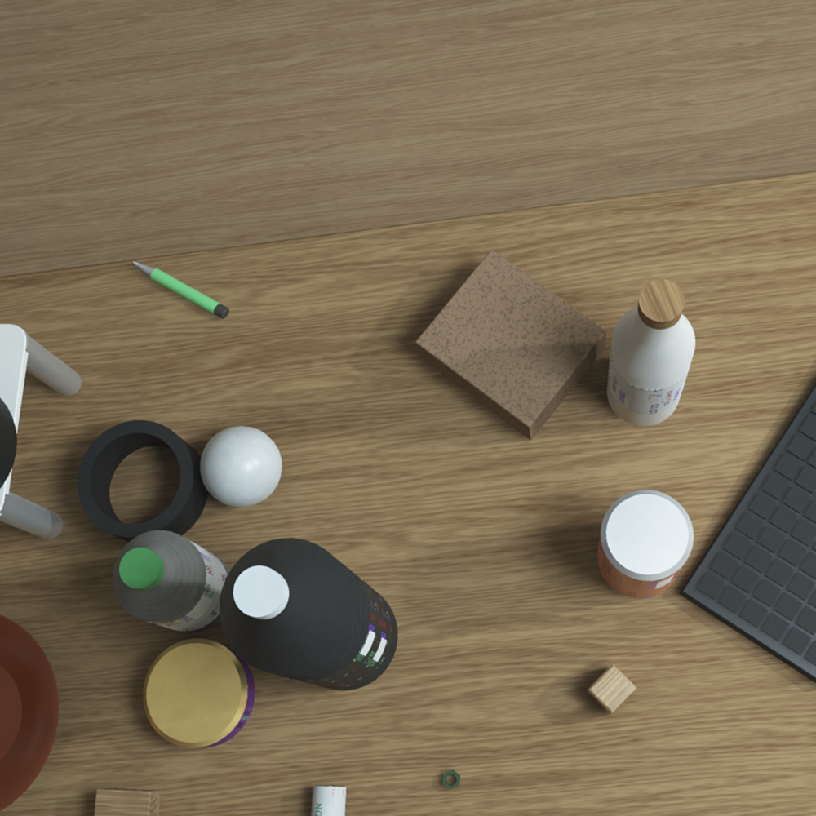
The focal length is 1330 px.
How far is the pen at [185, 290] from where the picture was taken?
Answer: 1165 millimetres.
What's the distance to the ball at [241, 466] from the camera position?
Answer: 1062 millimetres.
Depth to the bottle at [650, 356], please.
Answer: 941 millimetres.
distance from camera to the surface at [327, 686]?
Answer: 1007 millimetres.
How far does the camera sit from the surface at [132, 806]?
Answer: 1043 millimetres.
Q: distance between the bottle at [650, 356] and the pen at [185, 290]?
Answer: 434 millimetres.
Between the surface at [241, 32] and the surface at [325, 546], which is nearer the lens?
Answer: The surface at [325, 546].
